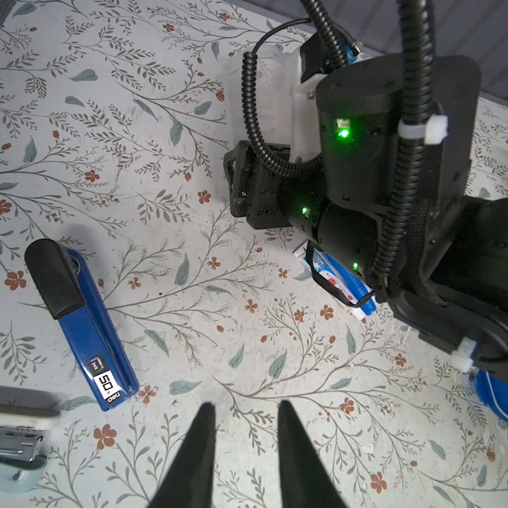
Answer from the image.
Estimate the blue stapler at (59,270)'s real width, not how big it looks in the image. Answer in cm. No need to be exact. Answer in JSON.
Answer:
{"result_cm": 4}
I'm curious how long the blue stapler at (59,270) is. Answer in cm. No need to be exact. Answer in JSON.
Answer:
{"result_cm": 14}
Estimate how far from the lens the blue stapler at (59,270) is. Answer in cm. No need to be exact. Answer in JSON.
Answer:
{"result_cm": 24}
